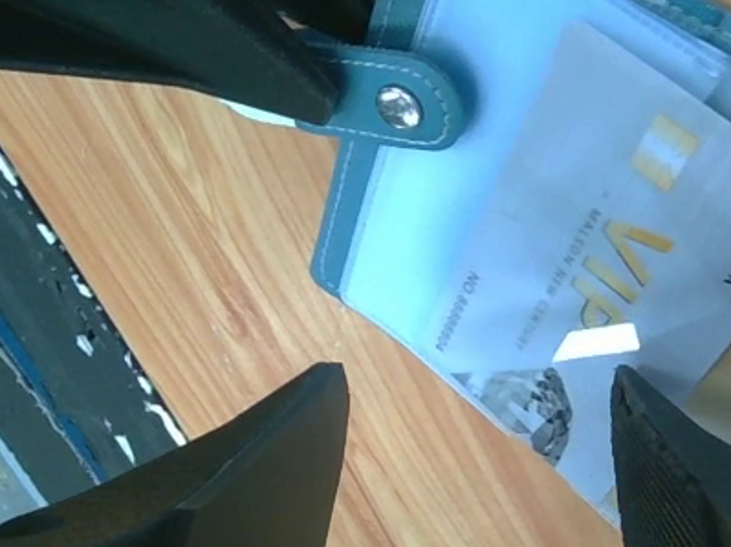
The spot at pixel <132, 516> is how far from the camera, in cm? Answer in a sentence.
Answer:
From the lens, the spot at pixel <132, 516> is about 8.2 cm away.
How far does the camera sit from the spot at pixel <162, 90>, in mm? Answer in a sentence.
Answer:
Measured from the camera, the spot at pixel <162, 90> is 210 mm away.
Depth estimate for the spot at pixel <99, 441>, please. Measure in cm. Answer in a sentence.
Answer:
The z-distance from the camera to the spot at pixel <99, 441> is 31.8 cm.
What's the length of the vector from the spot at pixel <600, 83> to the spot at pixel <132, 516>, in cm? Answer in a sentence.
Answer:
The vector from the spot at pixel <600, 83> to the spot at pixel <132, 516> has a length of 9.4 cm.
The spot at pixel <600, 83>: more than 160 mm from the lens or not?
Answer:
no
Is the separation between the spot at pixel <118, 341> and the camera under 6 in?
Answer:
no
